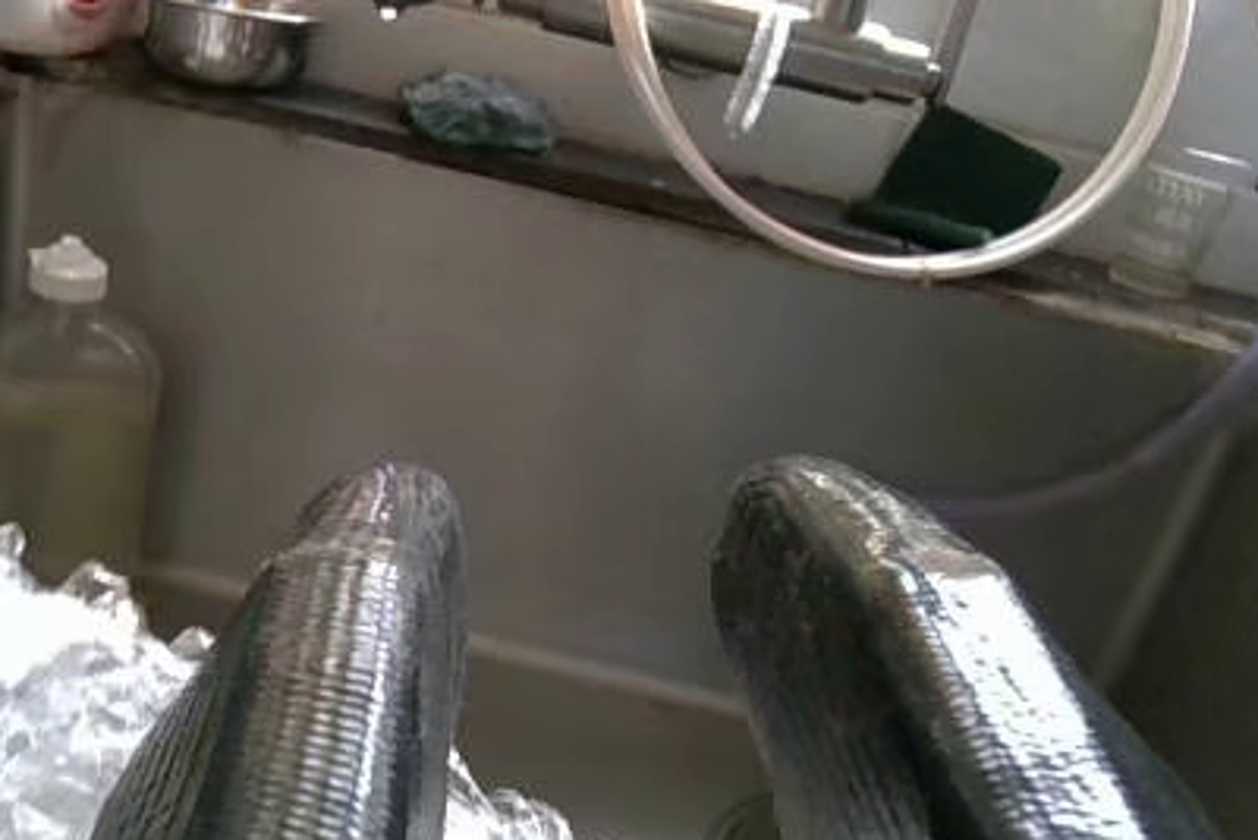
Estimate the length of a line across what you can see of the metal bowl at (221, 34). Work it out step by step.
Actual span ≈ 6.4 cm
Opposite edges: (148, 19), (302, 52)
Apparent span = √((302 - 148)² + (52 - 19)²) = 157 px
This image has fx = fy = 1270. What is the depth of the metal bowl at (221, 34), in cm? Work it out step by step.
Distance = focal length · actual span / apparent span = 1270 · 6.4 / 157 = 51.8 cm
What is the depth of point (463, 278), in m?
0.54
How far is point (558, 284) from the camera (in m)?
0.54
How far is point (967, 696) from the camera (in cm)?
6.4
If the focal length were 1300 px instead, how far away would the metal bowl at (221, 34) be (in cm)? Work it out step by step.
Distance = focal length · actual span / apparent span = 1300 · 6.4 / 157 = 53.0 cm
